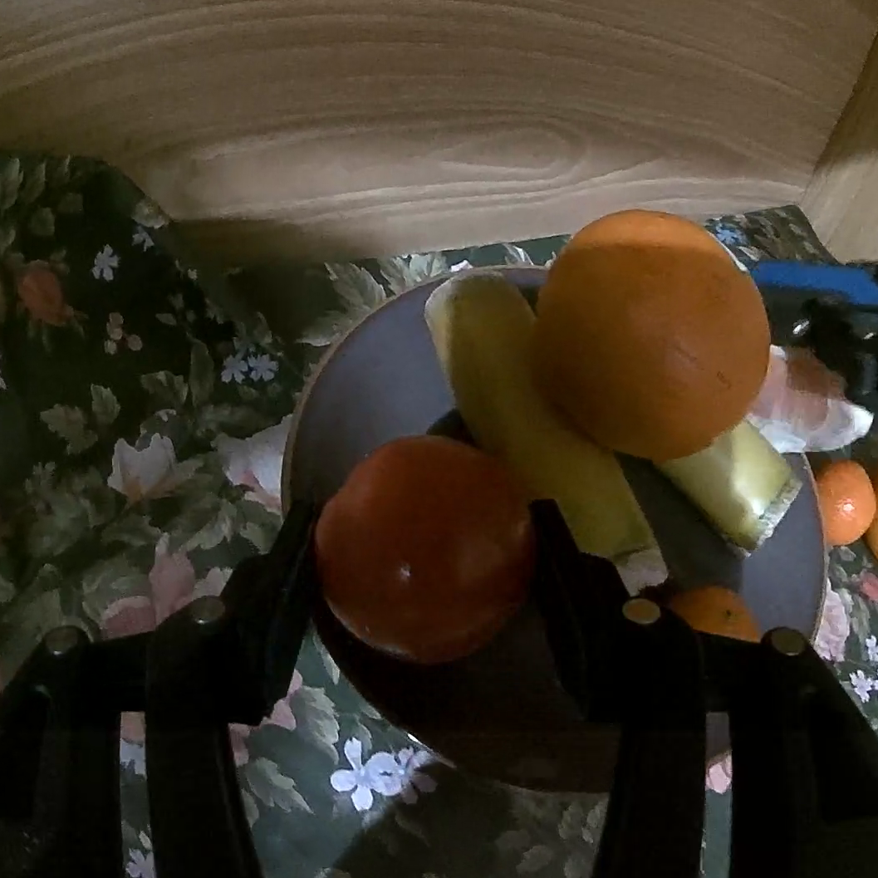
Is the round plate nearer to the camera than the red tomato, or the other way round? The red tomato.
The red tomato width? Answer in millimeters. 43 mm.
